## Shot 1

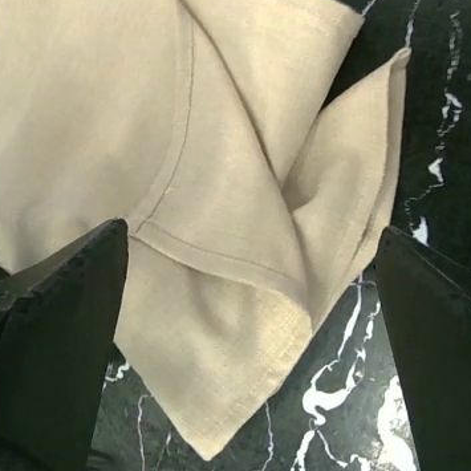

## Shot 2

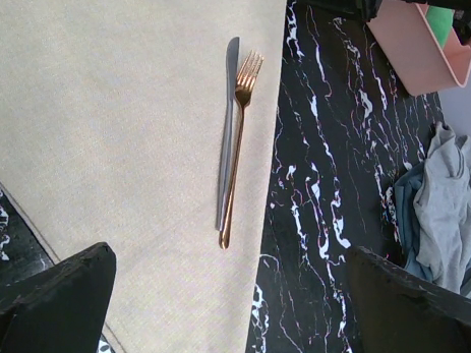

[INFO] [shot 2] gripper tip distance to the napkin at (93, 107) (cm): 23
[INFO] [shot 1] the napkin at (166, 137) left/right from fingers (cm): left: 5
